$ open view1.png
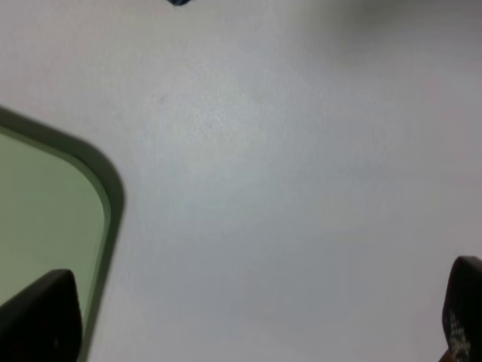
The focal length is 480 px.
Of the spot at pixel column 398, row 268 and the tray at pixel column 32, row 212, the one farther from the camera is the tray at pixel column 32, row 212.
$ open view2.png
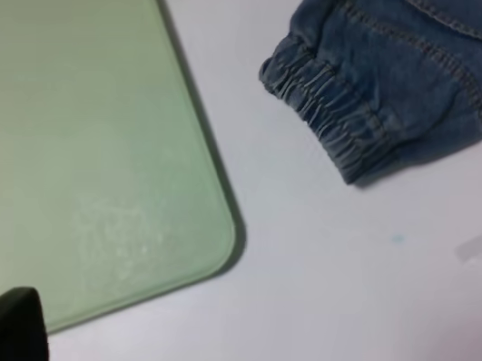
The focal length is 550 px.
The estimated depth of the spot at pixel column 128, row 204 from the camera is 452 millimeters.
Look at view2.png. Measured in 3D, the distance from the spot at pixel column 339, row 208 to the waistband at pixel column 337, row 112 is 86 millimeters.
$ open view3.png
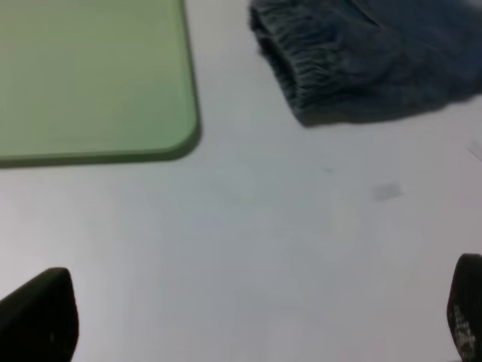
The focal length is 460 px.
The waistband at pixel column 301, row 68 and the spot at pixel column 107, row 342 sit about 261 millimeters from each other.
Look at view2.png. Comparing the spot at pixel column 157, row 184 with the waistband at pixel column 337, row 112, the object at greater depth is the spot at pixel column 157, row 184.
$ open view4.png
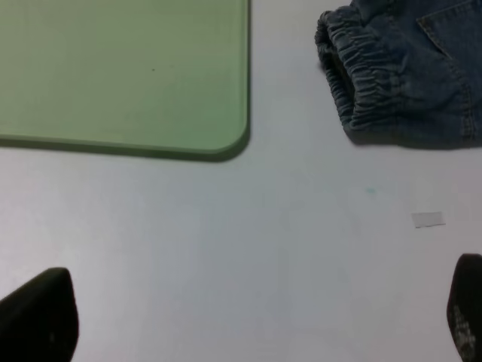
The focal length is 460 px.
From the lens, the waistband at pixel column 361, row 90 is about 384 millimeters away.
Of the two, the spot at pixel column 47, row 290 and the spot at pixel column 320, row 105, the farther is the spot at pixel column 320, row 105.
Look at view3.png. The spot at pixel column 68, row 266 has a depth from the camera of 341 millimeters.
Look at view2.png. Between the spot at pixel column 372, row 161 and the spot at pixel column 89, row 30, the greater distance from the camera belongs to the spot at pixel column 89, row 30.
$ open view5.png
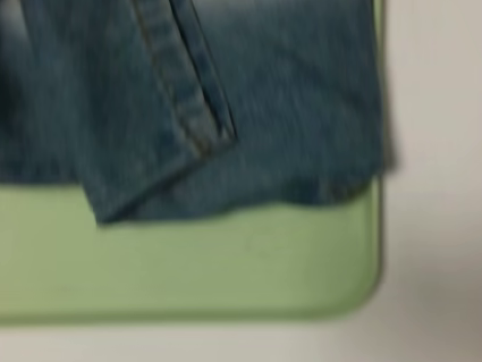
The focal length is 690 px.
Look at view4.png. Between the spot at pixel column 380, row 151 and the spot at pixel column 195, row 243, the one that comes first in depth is the spot at pixel column 195, row 243.
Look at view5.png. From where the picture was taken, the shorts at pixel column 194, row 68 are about 328 millimeters away.
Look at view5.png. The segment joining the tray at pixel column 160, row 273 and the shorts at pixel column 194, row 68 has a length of 111 millimeters.
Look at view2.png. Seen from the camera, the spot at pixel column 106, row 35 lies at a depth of 484 millimeters.
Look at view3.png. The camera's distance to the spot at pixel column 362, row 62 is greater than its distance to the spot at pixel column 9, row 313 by 305 millimeters.
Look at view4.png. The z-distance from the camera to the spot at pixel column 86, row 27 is 450 millimeters.
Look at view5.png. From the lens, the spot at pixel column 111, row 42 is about 328 millimeters away.
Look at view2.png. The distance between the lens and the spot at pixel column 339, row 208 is 429 millimeters.
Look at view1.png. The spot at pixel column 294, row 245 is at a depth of 272 millimeters.
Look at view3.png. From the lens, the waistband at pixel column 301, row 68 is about 386 millimeters away.
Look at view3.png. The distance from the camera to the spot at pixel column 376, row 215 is 393 millimeters.
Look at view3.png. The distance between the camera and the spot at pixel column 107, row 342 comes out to 319 millimeters.
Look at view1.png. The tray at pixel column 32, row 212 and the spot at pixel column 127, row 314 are 91 millimeters apart.
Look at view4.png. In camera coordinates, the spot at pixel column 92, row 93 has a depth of 415 millimeters.
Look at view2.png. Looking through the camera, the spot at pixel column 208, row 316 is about 427 millimeters away.
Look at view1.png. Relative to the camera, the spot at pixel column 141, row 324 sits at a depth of 323 millimeters.
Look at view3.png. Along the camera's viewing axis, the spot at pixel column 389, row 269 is 370 millimeters out.
